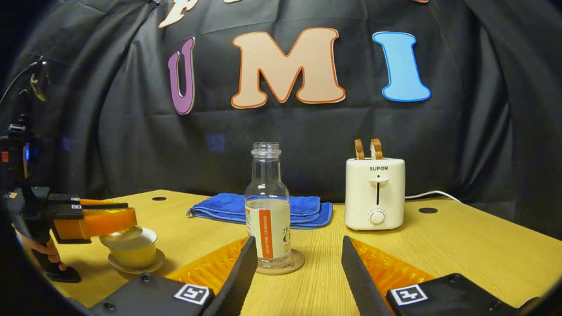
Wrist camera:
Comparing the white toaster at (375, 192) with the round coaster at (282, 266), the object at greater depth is the white toaster.
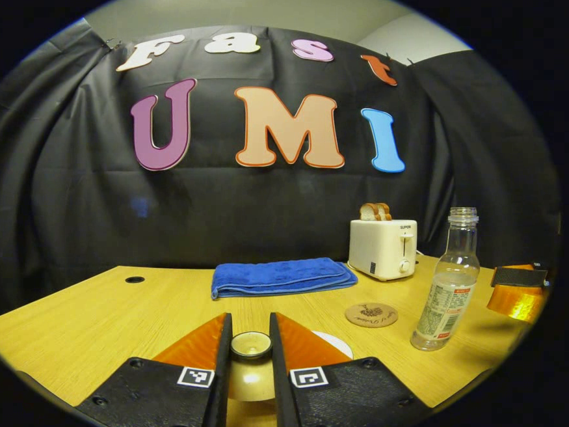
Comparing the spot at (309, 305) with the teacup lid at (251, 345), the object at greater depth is the spot at (309, 305).
